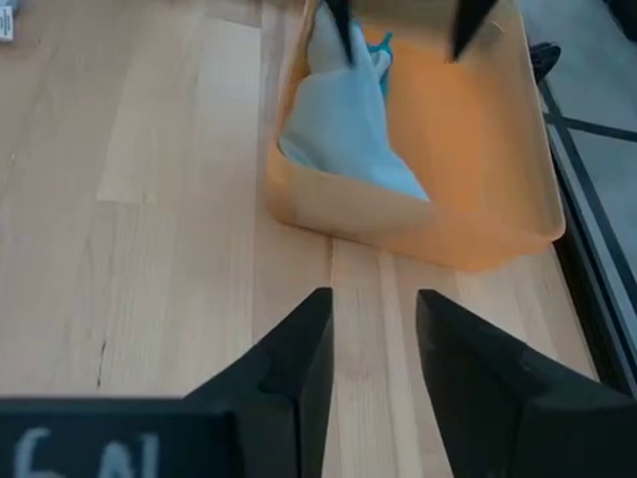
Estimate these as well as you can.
Prompt: Estimate how far from the lens the spot at pixel (197, 98) is.
Response: ~0.323 m

Prompt: Quick sanity check: the spot at pixel (431, 25) more than 0.9 m out from the camera? Return a boolean.
Response: False

Prompt: ok so the spot at pixel (339, 270) and the spot at pixel (512, 35), which one is further away from the camera in this shot
Response: The spot at pixel (512, 35)

Prompt: depth of the spot at pixel (219, 20) relative to the spot at pixel (250, 213), how much more
Response: ~0.084 m

